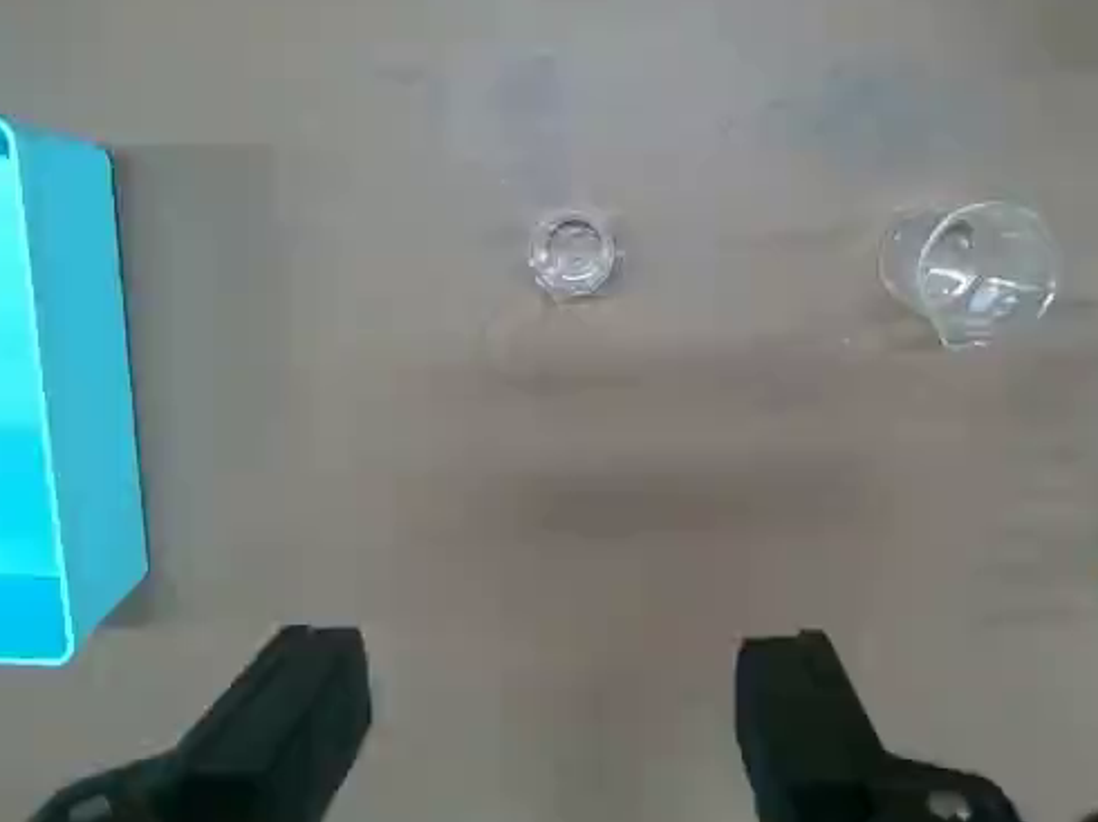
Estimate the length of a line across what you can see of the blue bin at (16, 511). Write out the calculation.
True size ≈ 31.6 cm
Edge pixels: (19, 126), (19, 664)
Size in the image = 664 - 126 = 538 px
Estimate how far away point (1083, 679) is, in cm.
62.0
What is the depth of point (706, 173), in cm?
55.4
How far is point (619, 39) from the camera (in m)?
0.538
